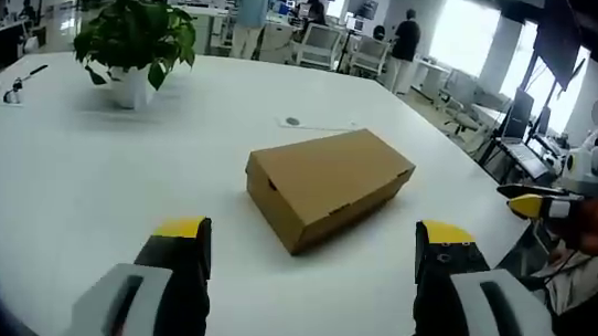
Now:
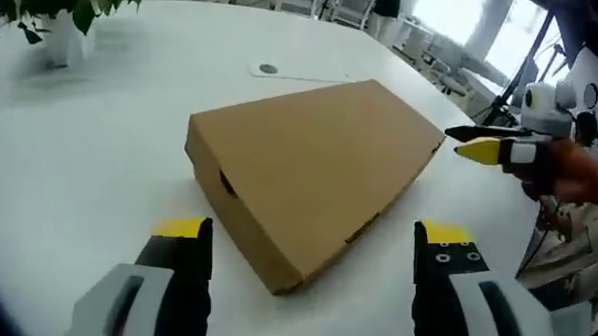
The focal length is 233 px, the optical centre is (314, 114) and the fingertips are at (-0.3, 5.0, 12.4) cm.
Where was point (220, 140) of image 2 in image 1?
[269, 165]
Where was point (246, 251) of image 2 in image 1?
[275, 226]
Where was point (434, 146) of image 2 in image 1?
[401, 171]
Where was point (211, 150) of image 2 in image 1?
[265, 169]
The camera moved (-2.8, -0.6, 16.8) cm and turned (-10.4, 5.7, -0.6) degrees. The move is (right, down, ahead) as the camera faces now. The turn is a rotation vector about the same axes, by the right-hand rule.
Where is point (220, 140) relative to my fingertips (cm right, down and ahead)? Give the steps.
Match in image 1: (269, 165)
Lens distortion: too large to triangulate
Depth by eye ≈ 17.0 cm
Right of the camera ≈ -7.3 cm
Down from the camera ≈ 2.0 cm
Offset = (right, down, depth) − fingertips = (-7.3, 2.0, 17.0) − (-0.3, 5.0, 12.4) = (-7.0, -3.0, 4.6) cm
Between the fingers? no
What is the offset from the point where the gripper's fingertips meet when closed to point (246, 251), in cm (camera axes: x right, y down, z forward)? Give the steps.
Match in image 1: (275, 226)
Lens distortion: large, but it mostly cancels out here
With the camera's turn undone = (275, 226) rotated by (10.4, -5.7, 0.6) degrees = (253, 179)
Disparity in y = 179 − 251 = -72 px
Pixels from centre = 179 − 114 = 65 px
Depth = (focal length × move down − pixels from centre × move ahead) ÷ disparity = (233 × (-0.6) − 65 × 16.8) ÷ (-72) = (-139.8 − 1092) ÷ (-72) = -1231.8 ÷ (-72) = 17.1 cm
Right of the camera ≈ -5.8 cm
Down from the camera ≈ 11.8 cm
Offset = (right, down, depth) − fingertips = (-5.8, 11.8, 17.1) − (-0.3, 5.0, 12.4) = (-5.5, 6.8, 4.7) cm
Between the fingers? no
